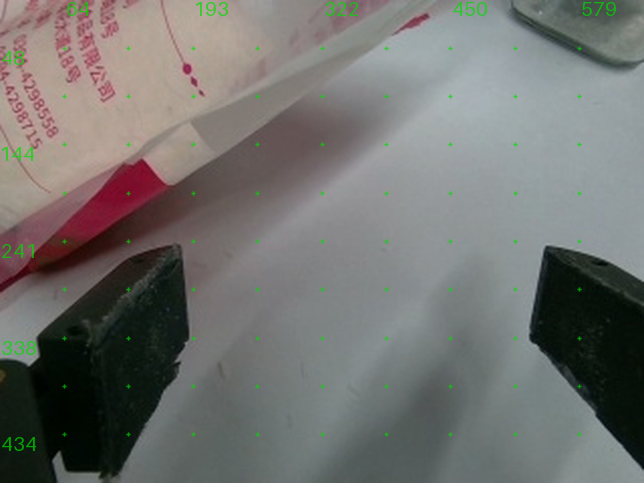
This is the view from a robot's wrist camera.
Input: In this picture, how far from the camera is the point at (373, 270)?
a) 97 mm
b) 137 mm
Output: b
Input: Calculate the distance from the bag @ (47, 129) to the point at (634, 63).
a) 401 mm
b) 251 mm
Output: b
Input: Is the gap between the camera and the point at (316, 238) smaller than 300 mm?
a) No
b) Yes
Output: b
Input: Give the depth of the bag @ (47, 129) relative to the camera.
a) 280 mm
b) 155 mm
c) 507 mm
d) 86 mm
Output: d
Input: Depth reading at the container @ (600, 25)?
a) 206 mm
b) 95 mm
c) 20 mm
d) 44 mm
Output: a
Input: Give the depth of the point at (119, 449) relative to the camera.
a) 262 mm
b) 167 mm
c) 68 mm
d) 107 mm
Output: c
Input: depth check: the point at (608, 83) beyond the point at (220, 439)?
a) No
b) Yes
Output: b
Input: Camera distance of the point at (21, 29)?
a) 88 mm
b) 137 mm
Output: a
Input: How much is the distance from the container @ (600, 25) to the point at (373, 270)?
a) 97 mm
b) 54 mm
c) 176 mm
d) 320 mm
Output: c
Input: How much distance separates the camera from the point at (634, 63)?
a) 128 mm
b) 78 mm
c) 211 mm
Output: c
